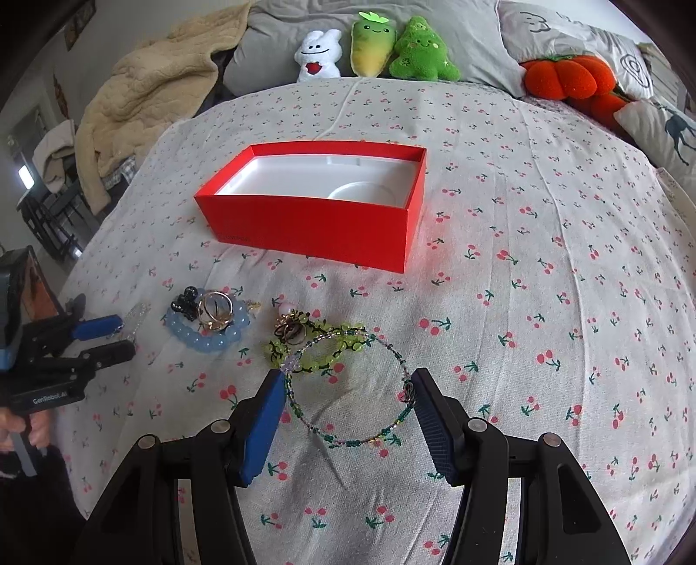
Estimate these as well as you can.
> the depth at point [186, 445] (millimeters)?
66 millimeters
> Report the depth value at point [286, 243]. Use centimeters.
19.8 centimeters
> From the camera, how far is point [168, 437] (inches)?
5.1 inches
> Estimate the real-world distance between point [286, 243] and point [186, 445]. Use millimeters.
162 millimeters
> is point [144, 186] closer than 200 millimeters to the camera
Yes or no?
no
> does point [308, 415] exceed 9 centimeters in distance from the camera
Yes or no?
yes
